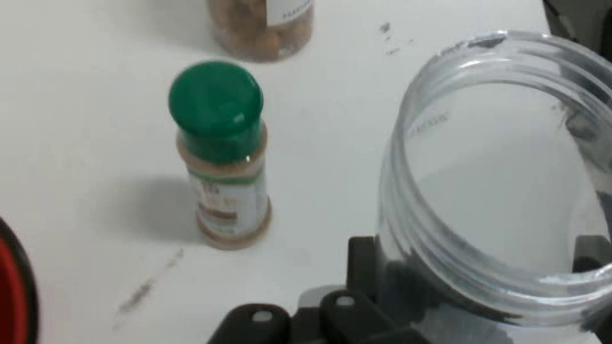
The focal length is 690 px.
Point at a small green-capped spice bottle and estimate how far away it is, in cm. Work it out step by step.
Position in the image: (214, 98)
Endpoints: (183, 159), (264, 150)
Size in the image = √((264 − 183)² + (159 − 150)²) = 81 px
Real size ≈ 3.3 cm
Depth = focal length × real size ÷ size in the image = 690 × 3.3 ÷ 81 = 28.1 cm
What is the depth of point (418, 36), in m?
0.43
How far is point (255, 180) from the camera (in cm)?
30.4
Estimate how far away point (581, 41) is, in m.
1.18
